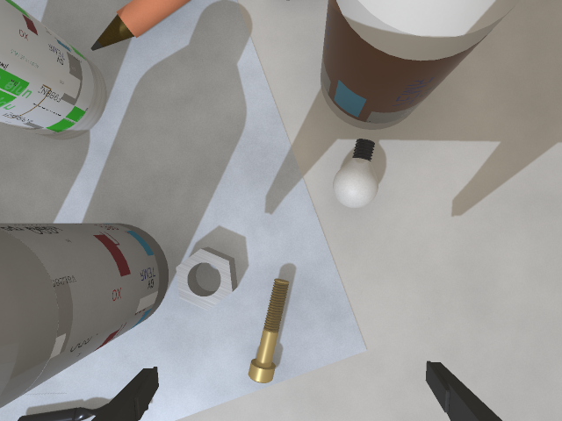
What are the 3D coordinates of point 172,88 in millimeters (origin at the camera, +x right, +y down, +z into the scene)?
(-71, -81, 238)

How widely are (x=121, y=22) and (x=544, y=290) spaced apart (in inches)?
12.36

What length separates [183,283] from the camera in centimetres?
21.5

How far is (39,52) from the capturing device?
7.13 inches

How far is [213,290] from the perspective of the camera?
23.1 cm

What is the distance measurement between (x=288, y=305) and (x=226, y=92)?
14.4cm

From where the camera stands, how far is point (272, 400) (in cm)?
22.7

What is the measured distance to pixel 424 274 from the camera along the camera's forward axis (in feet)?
0.73

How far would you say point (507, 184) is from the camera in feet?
0.73

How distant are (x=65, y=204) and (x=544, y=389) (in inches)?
12.93

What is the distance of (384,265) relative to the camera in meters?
0.23

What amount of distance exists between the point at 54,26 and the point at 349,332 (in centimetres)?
28.0

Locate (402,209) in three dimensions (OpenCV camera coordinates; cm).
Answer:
(7.8, -0.1, 22.6)

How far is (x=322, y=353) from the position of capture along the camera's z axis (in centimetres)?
22.5
